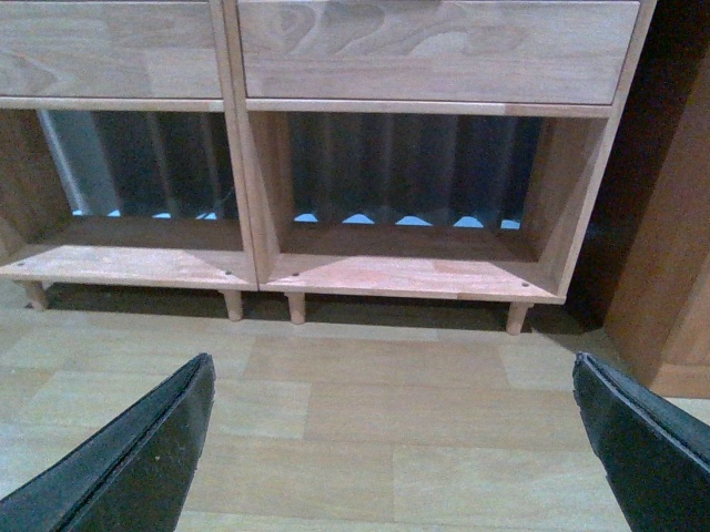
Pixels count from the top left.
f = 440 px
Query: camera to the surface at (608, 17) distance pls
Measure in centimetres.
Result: around 58.1 cm
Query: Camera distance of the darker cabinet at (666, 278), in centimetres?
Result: around 72.0 cm
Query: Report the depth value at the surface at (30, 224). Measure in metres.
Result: around 1.011 m
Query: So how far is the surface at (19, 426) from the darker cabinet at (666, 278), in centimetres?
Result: around 109.1 cm
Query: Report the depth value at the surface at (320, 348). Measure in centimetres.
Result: around 86.5 cm
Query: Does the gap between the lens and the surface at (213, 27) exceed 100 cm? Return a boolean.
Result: false
